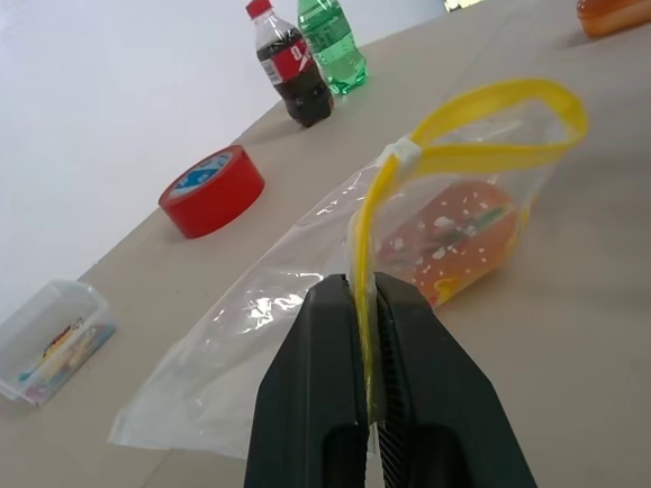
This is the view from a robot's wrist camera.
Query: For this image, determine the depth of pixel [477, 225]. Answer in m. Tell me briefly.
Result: From the viewpoint of this photo, pixel [477, 225] is 0.22 metres away.
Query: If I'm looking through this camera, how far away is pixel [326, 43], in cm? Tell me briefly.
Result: The z-distance from the camera to pixel [326, 43] is 56 centimetres.
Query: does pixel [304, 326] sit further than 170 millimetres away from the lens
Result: no
